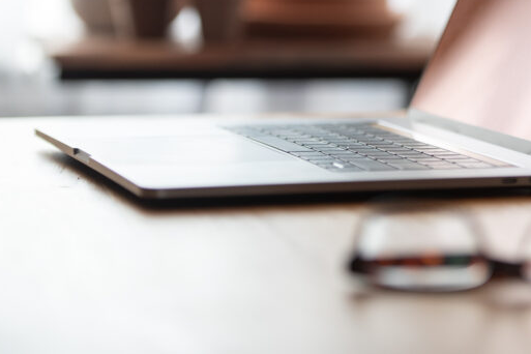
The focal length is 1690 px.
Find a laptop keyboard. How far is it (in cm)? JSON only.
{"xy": [357, 146], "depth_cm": 82.9}
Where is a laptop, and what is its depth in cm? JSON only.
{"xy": [502, 20], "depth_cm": 89.2}
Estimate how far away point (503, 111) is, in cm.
85.4
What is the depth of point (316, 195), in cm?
75.4
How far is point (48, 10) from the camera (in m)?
1.859
